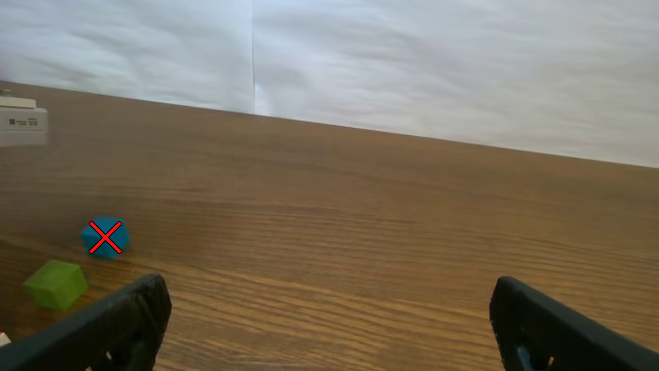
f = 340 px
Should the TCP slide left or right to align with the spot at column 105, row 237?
left

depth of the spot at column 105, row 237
31.2 cm

